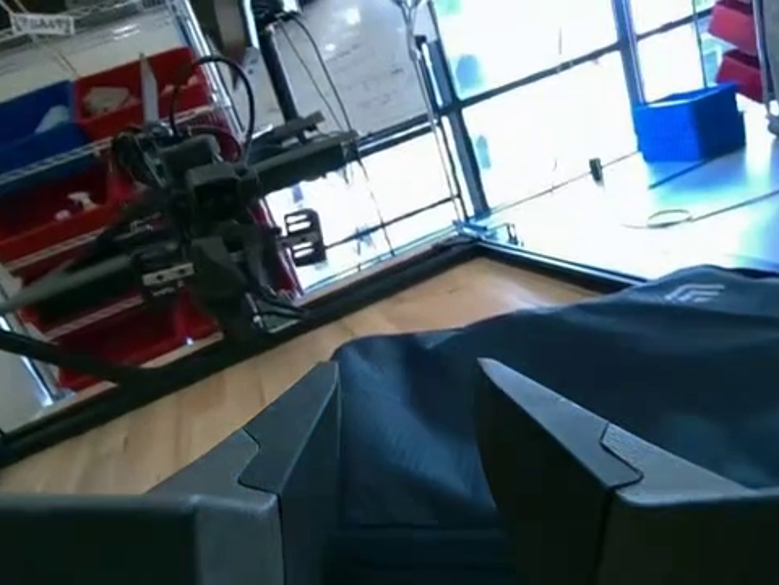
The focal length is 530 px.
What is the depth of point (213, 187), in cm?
50.9
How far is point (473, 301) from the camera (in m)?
0.637
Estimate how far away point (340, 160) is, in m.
1.134
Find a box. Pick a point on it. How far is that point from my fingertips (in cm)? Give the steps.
Where the fingertips would meet: pixel (411, 384), depth ≈ 10.9 cm
Box: pixel (690, 127), depth ≈ 345.8 cm
Ahead = object depth - fingertip depth = 345.8 - 10.9 = 334.9 cm
Right of the fingertips ≈ 218.5 cm
Down from the fingertips ≈ -112.7 cm
Distance = √(ahead² + right² + down²) = √(334.9² + 218.5² + (-112.7)²) = 415.5 cm
